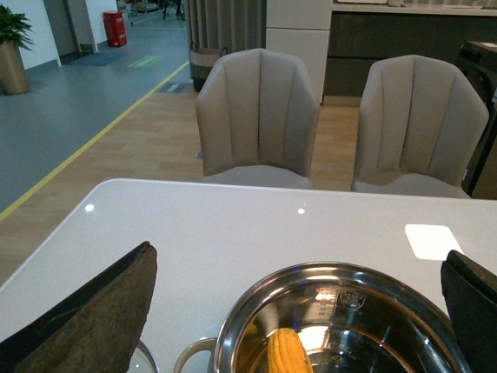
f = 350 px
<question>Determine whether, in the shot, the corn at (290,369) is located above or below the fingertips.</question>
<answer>The corn at (290,369) appears below the fingertips in the shot.</answer>
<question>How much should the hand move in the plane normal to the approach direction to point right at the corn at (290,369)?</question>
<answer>It's 1.6 centimetres to the right and 26.4 centimetres down.</answer>
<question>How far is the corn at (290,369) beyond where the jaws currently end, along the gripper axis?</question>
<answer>Still 12.9 centimetres.</answer>
